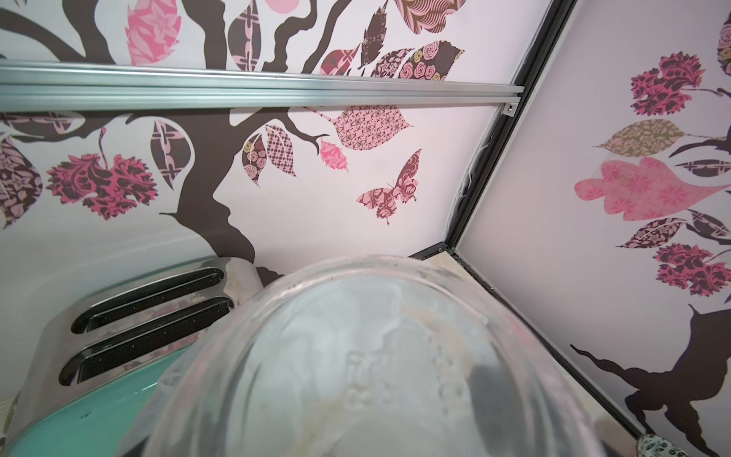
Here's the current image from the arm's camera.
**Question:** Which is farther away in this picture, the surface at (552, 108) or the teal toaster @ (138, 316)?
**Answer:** surface at (552, 108)

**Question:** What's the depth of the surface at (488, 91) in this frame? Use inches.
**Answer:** 19.6

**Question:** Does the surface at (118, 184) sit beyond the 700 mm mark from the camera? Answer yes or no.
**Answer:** No.

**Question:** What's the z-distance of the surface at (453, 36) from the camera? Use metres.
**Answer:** 0.428

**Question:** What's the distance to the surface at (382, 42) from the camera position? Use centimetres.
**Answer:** 37.0

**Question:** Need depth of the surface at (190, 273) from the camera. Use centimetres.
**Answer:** 35.7

